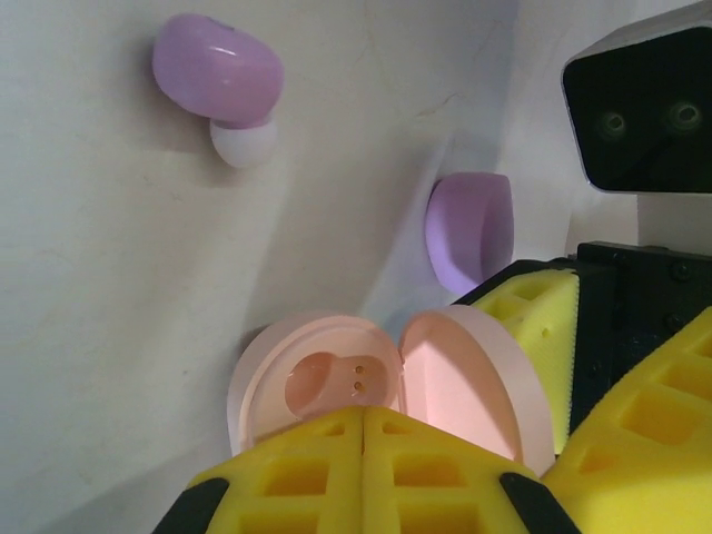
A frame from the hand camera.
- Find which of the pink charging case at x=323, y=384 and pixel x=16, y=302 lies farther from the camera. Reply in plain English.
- The pink charging case at x=323, y=384 sits farther back.
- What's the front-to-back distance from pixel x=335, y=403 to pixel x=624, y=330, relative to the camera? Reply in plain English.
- 3.3 centimeters farther.
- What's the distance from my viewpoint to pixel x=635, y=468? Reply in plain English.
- 6.9 centimeters, roughly.
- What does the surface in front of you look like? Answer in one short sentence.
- It is a pale, off-white surface with a few faint marks.
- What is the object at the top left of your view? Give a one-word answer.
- Earbud
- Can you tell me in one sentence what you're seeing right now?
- I see a purple earbud with a white tip, an open pale pink earbud case, another small purple object, yellow gripper fingers and a dark-faced device with two lenses.
